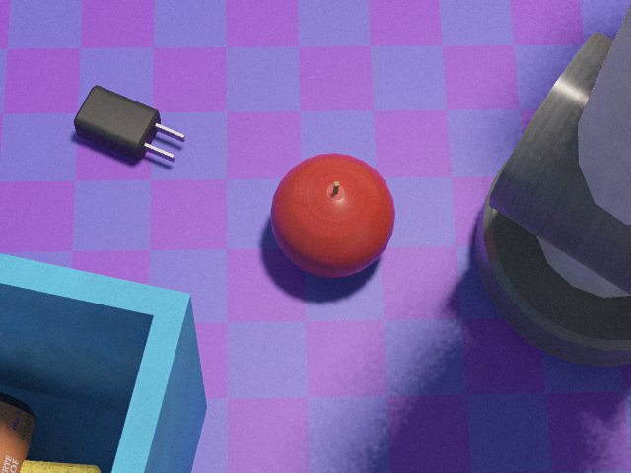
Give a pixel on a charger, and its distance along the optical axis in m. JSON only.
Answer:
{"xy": [121, 124], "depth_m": 0.728}

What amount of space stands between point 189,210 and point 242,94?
0.243ft

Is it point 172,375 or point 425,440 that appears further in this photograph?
point 425,440

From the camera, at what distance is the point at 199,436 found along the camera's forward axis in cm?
68.3

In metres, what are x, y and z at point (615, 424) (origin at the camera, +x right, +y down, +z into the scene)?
(0.150, 0.094, 0.696)

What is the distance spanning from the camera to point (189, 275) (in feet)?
2.354

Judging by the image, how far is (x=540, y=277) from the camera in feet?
2.251

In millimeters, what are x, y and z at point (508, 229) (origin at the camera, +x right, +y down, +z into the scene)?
(96, -4, 695)

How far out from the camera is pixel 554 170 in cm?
60.5

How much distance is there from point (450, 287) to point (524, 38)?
0.155 m

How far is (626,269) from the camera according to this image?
61.4 centimetres

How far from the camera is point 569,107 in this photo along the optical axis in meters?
0.600

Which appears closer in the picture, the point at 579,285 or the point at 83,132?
the point at 579,285

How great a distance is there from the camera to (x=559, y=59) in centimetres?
77.2

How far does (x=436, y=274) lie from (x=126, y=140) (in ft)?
0.576

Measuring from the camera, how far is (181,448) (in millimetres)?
617

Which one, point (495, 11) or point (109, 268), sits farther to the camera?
point (495, 11)

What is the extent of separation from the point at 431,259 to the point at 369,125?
83mm
